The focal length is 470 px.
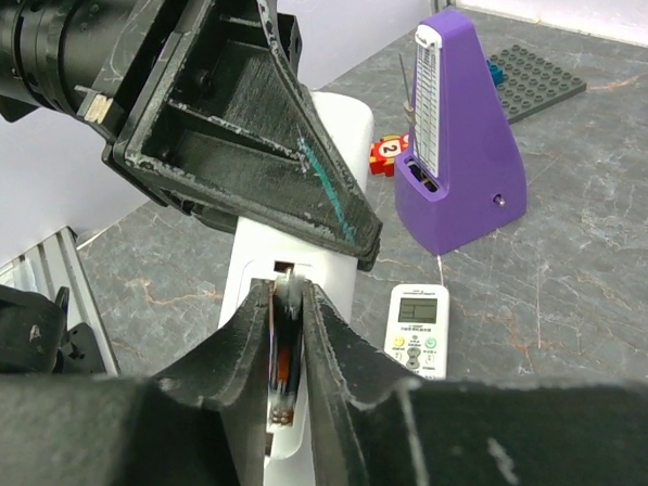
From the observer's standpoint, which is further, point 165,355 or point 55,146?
point 55,146

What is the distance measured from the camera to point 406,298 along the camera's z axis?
0.41 meters

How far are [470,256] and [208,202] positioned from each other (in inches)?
13.55

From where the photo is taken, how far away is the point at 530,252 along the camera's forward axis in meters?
0.44

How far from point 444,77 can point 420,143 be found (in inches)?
3.10

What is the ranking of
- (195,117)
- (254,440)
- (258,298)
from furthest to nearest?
(195,117), (258,298), (254,440)

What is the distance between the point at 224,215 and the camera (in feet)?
0.60

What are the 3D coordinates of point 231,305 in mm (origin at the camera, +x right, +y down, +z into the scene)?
(-32, 22, 161)

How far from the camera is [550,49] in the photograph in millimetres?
631

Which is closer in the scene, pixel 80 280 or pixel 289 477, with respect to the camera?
pixel 289 477

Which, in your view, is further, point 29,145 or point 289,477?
point 29,145

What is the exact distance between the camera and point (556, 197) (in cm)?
47.0

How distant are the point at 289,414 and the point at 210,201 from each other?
7.4 centimetres

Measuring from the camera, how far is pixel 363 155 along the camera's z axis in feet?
0.56

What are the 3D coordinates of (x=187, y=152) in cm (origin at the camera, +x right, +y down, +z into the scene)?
(-4.8, -3.1, 16.0)

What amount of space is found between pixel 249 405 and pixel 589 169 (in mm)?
499

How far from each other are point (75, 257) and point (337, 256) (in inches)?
22.20

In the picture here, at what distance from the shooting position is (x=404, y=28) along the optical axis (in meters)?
0.81

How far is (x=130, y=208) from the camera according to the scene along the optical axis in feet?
2.29

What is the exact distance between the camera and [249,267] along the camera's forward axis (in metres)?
0.16

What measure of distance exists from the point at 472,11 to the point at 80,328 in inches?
28.92

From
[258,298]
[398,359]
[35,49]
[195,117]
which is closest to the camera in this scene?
[258,298]

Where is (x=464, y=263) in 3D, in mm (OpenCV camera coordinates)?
(130, 19, 447)
